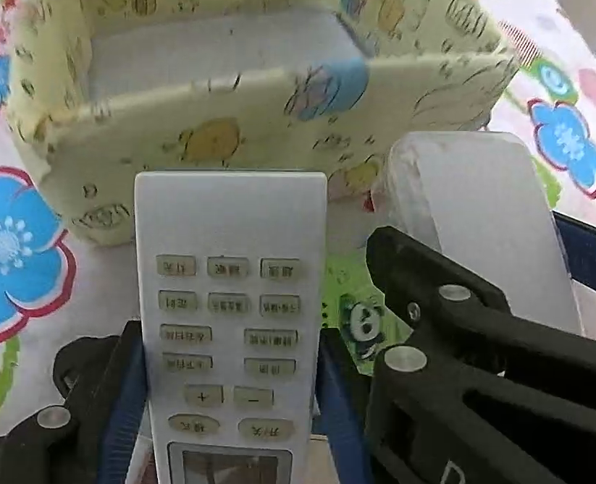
Relative to the camera, the surface at (x=458, y=205) sits at a depth of 12.4 centimeters.
In this photo, of the surface at (x=203, y=398) and the surface at (x=56, y=462), the more distant one is the surface at (x=203, y=398).
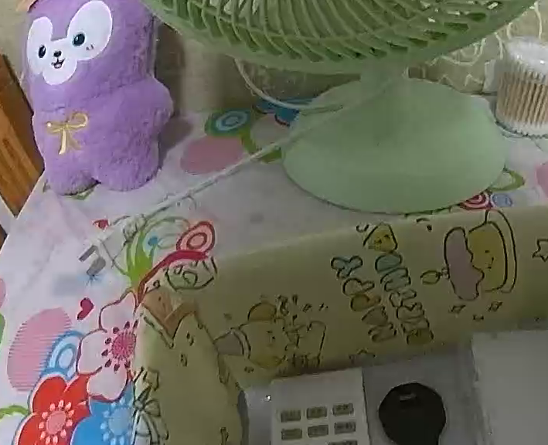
Relative to the camera, the surface at (x=141, y=67) sits at a depth of 36.3 centimeters.
In this photo, of the surface at (x=461, y=347) and the surface at (x=67, y=111), the more distant one is the surface at (x=67, y=111).
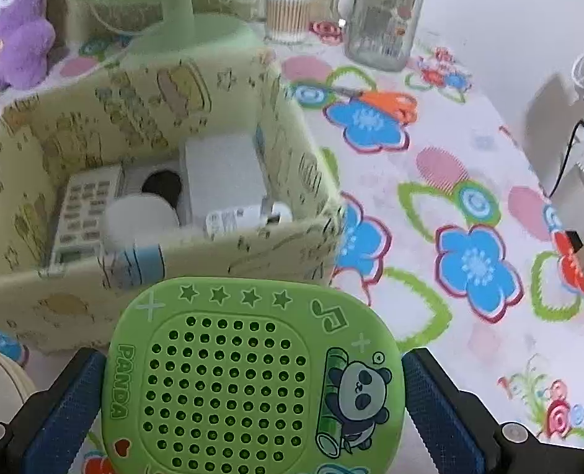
Relative to the camera, the surface at (x=468, y=353) sits at a depth of 23.2 centimeters.
In this photo, of the surface at (x=216, y=193) and the surface at (x=110, y=417), the more distant one is the surface at (x=216, y=193).
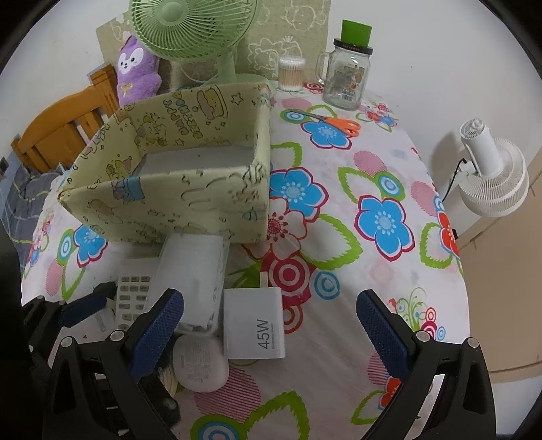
Relative to the camera, the surface at (x=329, y=331) sits at a depth of 16.1 centimeters.
In this photo, of the surface at (x=196, y=72) and the surface at (x=247, y=408), the more distant one is the surface at (x=196, y=72).
